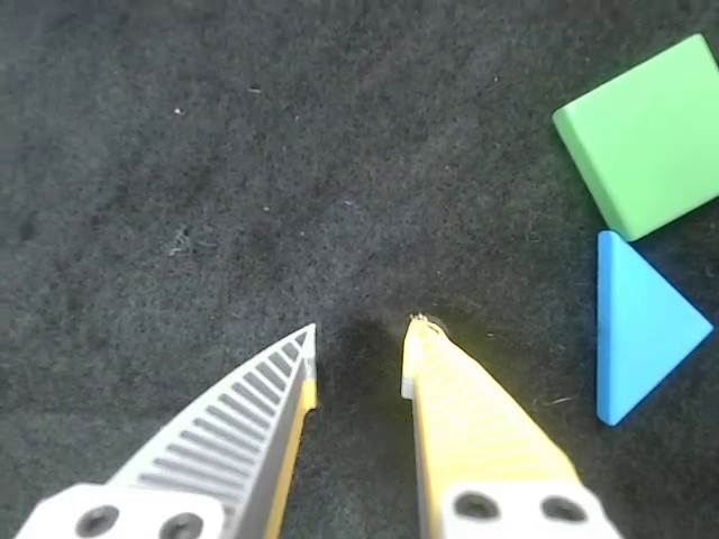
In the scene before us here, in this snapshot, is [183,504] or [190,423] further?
[190,423]

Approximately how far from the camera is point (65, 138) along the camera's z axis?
0.428 ft

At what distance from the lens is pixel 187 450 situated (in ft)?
0.280

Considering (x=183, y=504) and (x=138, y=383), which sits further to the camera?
(x=138, y=383)

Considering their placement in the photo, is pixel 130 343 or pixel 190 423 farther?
pixel 130 343

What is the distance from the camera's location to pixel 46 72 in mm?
129

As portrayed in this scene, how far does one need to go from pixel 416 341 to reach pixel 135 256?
0.246 feet

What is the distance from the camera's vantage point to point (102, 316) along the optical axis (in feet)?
0.443

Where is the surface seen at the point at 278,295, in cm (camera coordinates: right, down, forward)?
(-1.8, 0.8, 13.2)

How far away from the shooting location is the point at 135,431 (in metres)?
0.138

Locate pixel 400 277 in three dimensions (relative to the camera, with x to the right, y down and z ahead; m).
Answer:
(0.013, 0.004, 0.130)

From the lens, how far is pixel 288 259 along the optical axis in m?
0.131

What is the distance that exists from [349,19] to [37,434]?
0.136m

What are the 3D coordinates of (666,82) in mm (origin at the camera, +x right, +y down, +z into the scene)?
(71, -40, 114)

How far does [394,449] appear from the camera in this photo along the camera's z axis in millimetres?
135

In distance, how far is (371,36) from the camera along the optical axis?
12.4cm

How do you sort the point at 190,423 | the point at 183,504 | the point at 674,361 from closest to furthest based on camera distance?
the point at 183,504 < the point at 190,423 < the point at 674,361

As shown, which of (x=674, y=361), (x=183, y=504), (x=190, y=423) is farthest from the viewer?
(x=674, y=361)

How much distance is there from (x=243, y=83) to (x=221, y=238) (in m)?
0.039

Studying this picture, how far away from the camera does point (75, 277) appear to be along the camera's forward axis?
0.441 ft

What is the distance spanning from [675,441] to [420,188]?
9.2 centimetres

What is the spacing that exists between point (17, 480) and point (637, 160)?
0.179 metres

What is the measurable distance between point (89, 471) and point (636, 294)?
148mm
